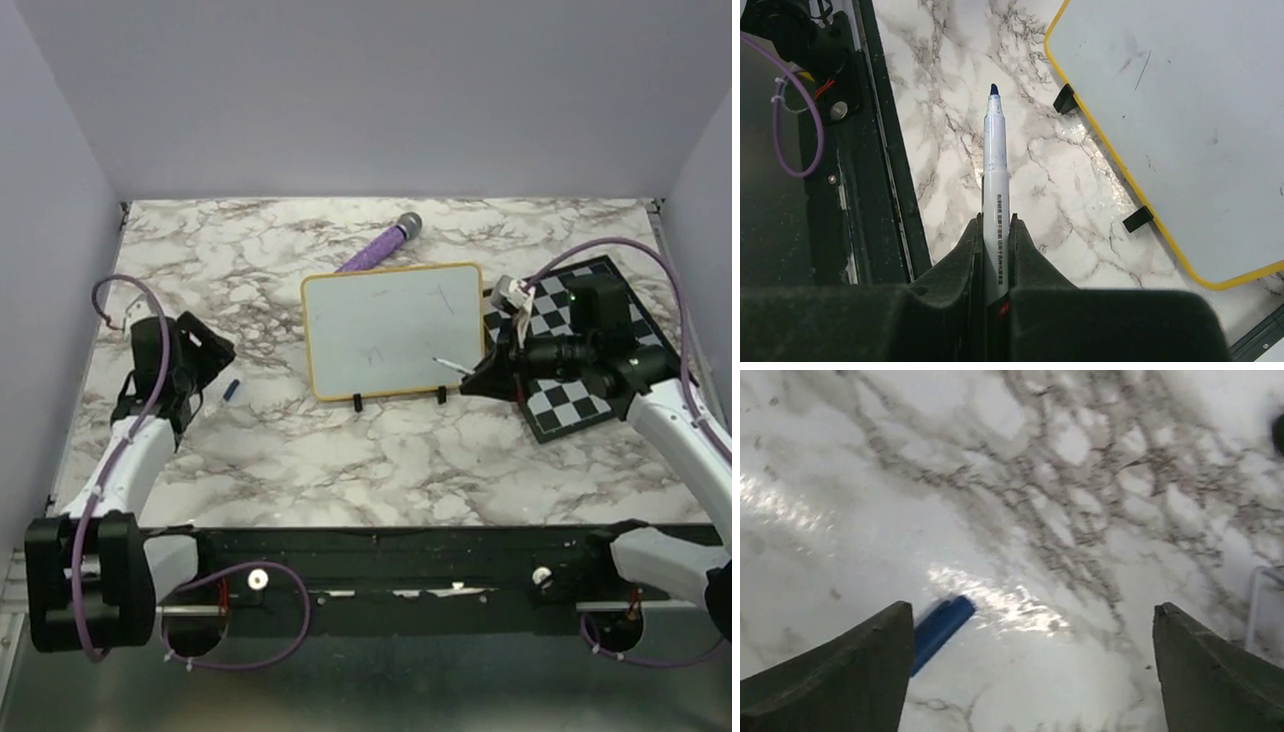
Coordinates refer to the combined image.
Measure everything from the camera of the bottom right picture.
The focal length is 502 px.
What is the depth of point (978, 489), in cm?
24.1
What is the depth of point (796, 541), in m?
0.200
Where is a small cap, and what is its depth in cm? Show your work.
Location: (941, 625)
Edges: (922, 619), (945, 642)
Span in the image = sqrt((945 - 922)^2 + (642 - 619)^2) = 33 px
Actual span: about 1.4 cm
Depth = focal length * actual span / span in the image = 502 * 1.4 / 33 = 21.3 cm
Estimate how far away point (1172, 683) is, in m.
0.127
